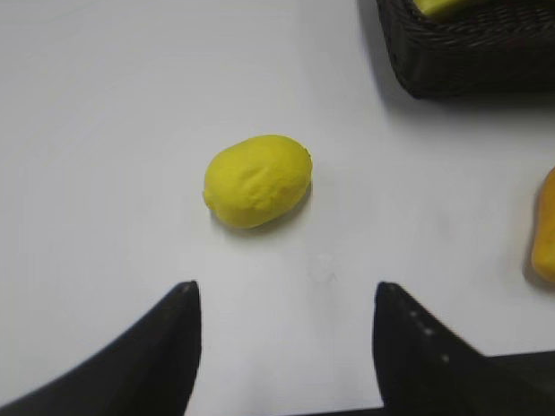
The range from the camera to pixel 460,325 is 32.3cm.
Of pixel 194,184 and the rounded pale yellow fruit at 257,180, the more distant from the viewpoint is pixel 194,184.
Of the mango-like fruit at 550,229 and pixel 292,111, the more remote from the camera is pixel 292,111.
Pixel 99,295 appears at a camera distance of 33.1cm.
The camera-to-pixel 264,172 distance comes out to 30.4cm.
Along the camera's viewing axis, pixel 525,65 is 33.7cm out.
